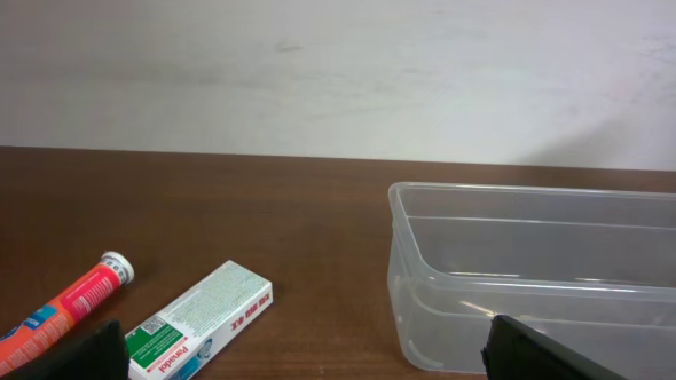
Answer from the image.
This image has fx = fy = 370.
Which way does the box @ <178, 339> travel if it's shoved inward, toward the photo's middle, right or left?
right
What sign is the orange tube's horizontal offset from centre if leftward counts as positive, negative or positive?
positive
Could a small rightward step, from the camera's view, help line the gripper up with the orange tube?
no
